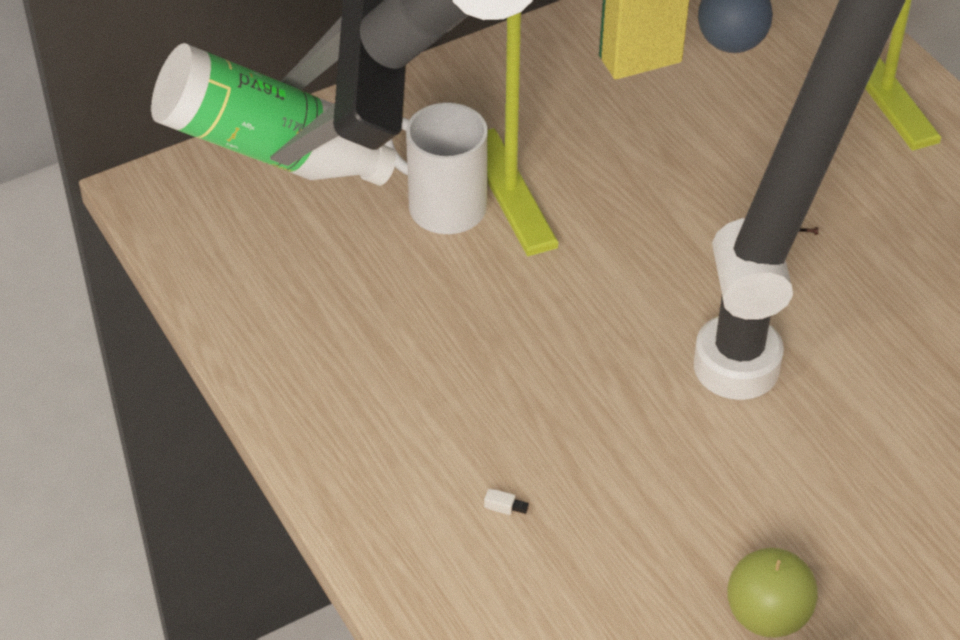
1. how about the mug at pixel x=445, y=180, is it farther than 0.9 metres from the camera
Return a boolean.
true
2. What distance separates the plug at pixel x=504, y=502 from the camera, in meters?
roughly 1.56 metres
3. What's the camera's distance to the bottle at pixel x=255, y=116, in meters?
roughly 1.38 metres
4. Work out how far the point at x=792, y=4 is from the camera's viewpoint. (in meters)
roughly 1.99 metres
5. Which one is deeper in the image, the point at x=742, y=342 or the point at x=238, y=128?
the point at x=742, y=342
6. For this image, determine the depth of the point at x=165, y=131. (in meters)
roughly 1.83 metres
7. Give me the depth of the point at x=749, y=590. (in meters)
roughly 1.46 metres
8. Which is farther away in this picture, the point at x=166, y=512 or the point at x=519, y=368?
the point at x=166, y=512
